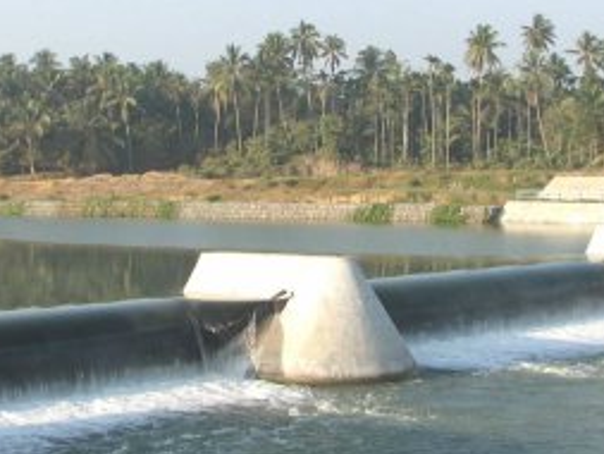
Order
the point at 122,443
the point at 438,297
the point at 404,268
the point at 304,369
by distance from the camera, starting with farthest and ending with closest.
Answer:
1. the point at 404,268
2. the point at 438,297
3. the point at 304,369
4. the point at 122,443

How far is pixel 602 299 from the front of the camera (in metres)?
34.0

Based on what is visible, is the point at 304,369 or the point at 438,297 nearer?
the point at 304,369

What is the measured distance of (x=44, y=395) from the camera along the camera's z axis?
2209 centimetres

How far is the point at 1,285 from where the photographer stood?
154 feet

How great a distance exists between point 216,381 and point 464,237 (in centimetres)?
4754

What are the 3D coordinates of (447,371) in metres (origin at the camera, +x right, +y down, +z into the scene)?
(2.88, 2.87, 25.96)

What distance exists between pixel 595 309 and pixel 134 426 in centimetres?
1671

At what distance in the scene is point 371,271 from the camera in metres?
50.3

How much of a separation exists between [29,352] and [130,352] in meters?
2.06

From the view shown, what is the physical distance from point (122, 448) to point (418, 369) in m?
8.68

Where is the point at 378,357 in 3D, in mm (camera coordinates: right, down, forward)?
(1433, 2445, 24583)

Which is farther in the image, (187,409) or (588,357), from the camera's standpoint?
(588,357)

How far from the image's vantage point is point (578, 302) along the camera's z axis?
109 feet

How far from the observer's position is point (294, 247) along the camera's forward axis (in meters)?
61.6

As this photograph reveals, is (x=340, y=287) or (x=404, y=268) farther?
(x=404, y=268)

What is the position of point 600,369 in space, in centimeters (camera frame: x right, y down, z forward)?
(602, 287, 2645)

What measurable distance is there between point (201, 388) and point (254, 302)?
226 cm

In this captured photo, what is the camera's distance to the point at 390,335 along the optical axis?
82.1 feet

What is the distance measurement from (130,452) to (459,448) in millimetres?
4725

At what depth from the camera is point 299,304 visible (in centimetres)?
2469

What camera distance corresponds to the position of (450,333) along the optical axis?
29.1 meters

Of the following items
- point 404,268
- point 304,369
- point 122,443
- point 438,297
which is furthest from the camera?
point 404,268
